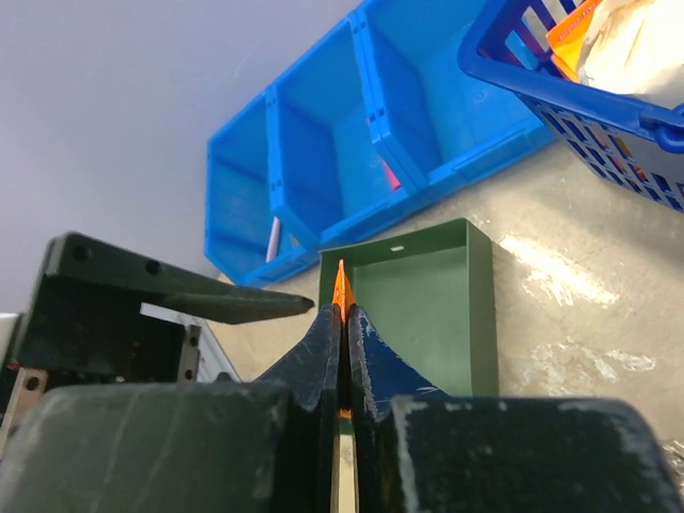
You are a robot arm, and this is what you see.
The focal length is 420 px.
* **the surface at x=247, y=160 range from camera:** 66.8 centimeters
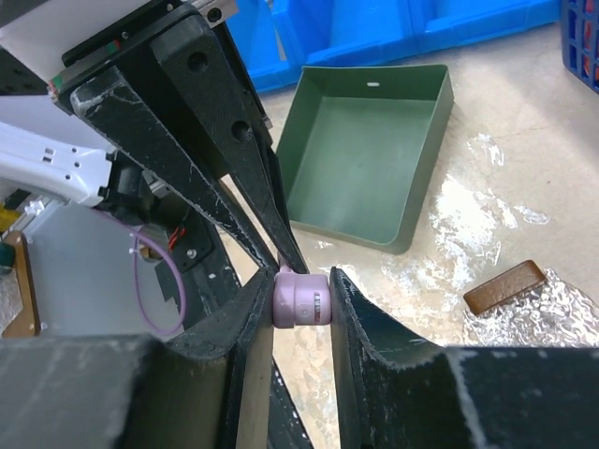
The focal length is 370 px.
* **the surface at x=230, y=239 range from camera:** 53.9 centimeters
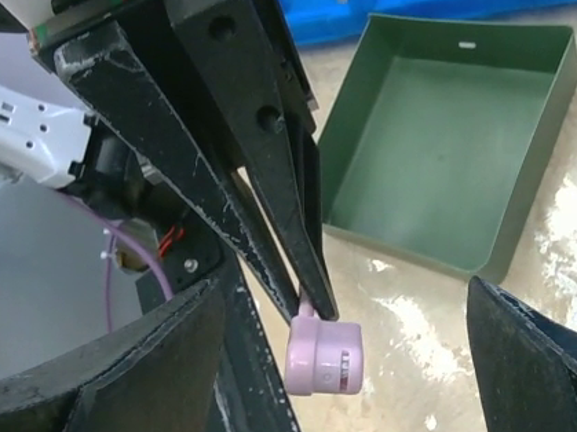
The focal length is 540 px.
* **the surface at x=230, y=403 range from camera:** 50.2 centimeters
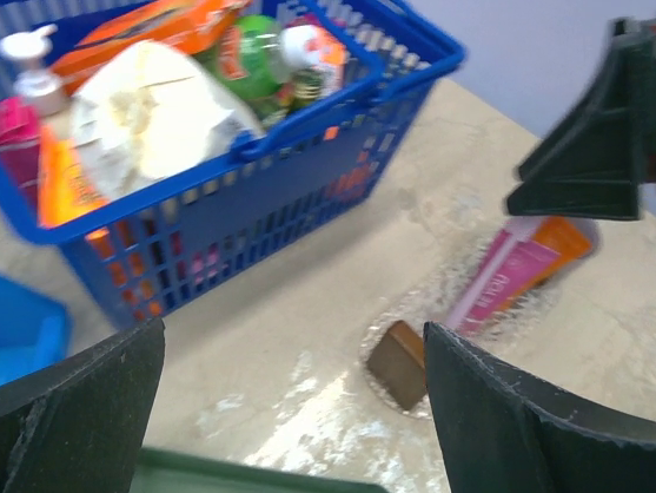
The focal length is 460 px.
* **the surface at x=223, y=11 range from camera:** 32.8 centimeters
